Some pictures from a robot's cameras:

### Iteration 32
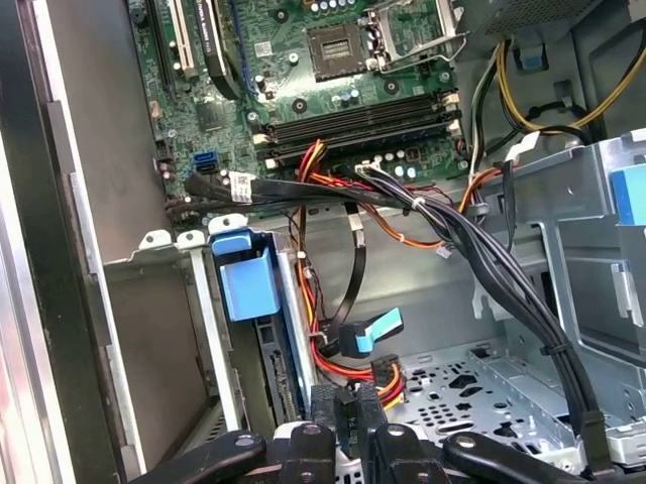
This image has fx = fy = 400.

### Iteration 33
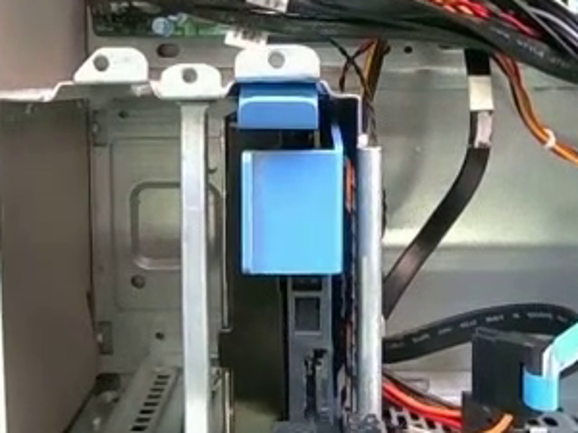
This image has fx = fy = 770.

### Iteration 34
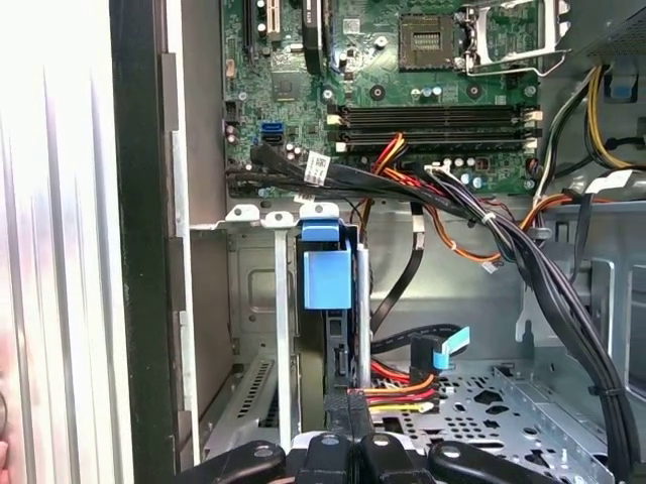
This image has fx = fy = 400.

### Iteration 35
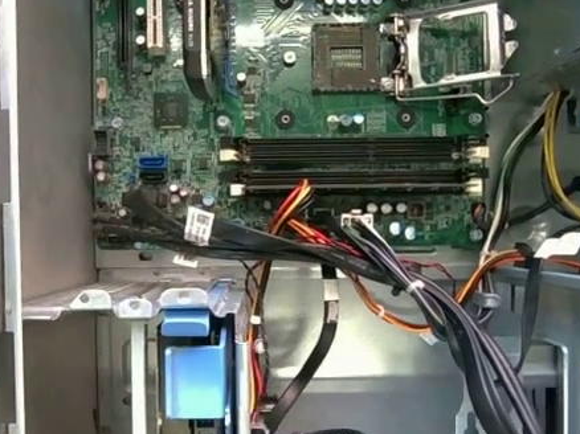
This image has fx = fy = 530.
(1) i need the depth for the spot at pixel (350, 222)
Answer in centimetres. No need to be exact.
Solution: 31 cm
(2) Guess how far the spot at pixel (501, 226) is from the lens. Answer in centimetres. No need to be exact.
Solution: 33 cm
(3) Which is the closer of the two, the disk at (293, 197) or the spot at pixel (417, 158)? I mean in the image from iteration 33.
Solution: the disk at (293, 197)
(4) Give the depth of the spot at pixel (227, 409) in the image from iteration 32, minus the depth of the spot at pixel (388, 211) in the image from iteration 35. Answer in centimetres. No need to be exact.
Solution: -14 cm
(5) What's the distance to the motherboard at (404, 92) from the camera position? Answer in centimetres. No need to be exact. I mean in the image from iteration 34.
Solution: 31 cm
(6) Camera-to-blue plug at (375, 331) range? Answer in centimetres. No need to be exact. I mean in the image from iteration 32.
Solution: 16 cm
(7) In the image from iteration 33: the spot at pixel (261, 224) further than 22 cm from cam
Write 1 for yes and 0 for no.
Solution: 0
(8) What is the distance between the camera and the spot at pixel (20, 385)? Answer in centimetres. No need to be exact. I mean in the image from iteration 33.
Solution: 22 cm
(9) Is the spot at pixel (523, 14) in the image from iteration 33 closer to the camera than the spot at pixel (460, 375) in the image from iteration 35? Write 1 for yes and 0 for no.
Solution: 1
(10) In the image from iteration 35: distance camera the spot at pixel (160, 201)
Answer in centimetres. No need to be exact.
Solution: 31 cm
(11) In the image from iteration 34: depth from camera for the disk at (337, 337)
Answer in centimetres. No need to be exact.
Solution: 19 cm
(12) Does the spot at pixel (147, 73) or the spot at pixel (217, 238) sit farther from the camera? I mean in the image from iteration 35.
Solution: the spot at pixel (147, 73)
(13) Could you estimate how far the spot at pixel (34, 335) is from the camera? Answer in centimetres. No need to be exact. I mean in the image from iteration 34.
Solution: 35 cm
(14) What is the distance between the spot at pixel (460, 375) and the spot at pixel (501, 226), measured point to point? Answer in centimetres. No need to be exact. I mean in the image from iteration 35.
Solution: 10 cm
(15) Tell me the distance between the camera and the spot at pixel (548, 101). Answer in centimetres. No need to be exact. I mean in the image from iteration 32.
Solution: 33 cm
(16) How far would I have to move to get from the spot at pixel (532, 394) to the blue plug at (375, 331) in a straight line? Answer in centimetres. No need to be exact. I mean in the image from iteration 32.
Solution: 15 cm
